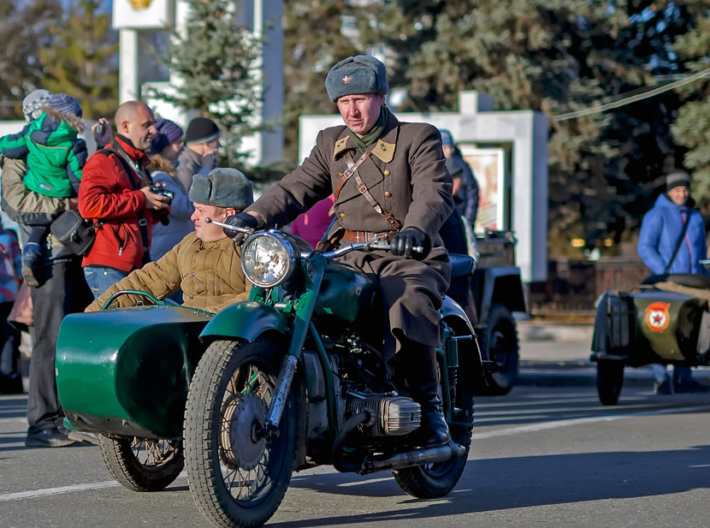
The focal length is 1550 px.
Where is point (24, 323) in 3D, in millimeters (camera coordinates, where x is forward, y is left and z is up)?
(11592, 2475, -448)

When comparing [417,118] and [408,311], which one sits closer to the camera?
[408,311]

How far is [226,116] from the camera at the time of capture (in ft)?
76.8

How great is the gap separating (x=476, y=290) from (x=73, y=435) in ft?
18.7

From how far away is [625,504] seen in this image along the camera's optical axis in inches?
267

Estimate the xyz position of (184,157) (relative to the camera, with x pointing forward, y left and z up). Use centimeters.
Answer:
(1030, 113, 71)

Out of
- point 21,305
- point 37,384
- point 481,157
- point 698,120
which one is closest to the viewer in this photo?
point 37,384

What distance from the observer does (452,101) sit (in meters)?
42.6

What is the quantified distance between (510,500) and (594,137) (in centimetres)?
3458

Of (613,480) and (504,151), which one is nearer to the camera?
(613,480)

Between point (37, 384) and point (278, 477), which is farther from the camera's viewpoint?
point (37, 384)

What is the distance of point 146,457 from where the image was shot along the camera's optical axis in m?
6.95

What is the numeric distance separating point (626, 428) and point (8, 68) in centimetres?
5972

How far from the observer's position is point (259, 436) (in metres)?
5.80

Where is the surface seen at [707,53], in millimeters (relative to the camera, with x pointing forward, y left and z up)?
(42736, -9742, 5824)

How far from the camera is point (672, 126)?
4214 cm

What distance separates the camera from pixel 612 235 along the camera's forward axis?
1735 inches

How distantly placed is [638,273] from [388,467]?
34142 mm

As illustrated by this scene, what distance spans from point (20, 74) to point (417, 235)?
63902mm

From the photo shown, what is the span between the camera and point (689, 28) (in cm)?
4356

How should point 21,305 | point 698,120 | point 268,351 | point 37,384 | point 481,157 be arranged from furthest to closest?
point 698,120 > point 481,157 > point 21,305 > point 37,384 > point 268,351

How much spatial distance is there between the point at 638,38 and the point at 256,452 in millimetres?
39692

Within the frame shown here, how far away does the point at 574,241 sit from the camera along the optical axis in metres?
49.7
